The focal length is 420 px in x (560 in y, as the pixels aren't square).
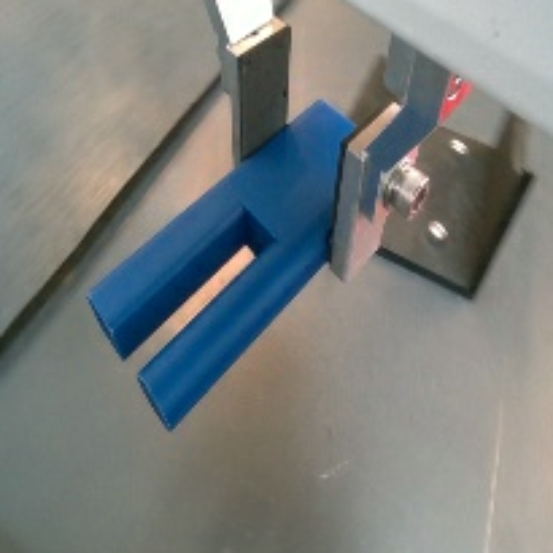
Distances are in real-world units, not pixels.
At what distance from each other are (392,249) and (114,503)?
19.0cm

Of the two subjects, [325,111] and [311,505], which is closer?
[325,111]

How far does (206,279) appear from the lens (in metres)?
0.14

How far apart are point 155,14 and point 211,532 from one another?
27.3 centimetres

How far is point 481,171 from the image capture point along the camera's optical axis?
31.0cm

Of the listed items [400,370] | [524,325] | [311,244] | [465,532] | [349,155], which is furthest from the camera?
[524,325]

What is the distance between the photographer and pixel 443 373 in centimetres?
23.4

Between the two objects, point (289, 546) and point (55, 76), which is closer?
point (289, 546)

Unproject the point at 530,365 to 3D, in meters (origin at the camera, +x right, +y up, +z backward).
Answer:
(0.145, -0.038, -0.239)

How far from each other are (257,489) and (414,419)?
8.6 centimetres

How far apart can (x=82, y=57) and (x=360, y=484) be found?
0.25 metres

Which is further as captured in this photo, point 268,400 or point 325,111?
point 268,400

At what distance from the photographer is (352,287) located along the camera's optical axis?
0.26 m

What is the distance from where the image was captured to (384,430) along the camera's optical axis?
0.22 meters

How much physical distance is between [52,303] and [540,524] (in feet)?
0.89

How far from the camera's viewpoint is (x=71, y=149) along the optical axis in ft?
0.85

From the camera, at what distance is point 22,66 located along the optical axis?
0.808ft

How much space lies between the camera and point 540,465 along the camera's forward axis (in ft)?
0.69

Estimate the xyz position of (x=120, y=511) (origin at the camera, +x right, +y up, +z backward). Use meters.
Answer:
(-0.071, -0.080, -0.189)

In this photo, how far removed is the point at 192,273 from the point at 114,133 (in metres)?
0.17

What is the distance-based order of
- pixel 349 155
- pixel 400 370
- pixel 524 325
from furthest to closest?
pixel 524 325 → pixel 400 370 → pixel 349 155

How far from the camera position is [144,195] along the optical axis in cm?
29.1

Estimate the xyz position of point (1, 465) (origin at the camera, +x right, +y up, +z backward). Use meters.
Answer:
(-0.130, -0.067, -0.196)
